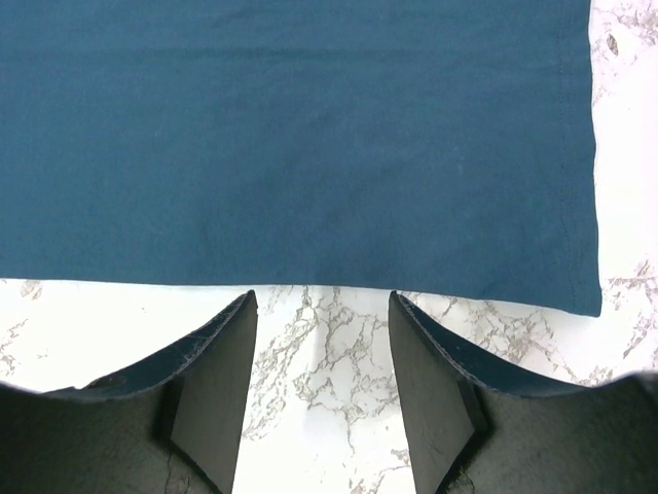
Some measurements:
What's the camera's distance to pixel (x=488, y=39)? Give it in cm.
It's about 24.3 cm away.
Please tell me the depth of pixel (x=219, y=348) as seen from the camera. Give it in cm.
Its depth is about 9.7 cm.
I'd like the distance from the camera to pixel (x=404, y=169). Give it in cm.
22.9 cm from the camera.
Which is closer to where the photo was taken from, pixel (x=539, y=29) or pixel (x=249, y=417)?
Pretty sure it's pixel (x=249, y=417).
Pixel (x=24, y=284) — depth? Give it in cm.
It's 22.3 cm away.
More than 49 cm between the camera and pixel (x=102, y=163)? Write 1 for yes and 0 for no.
0
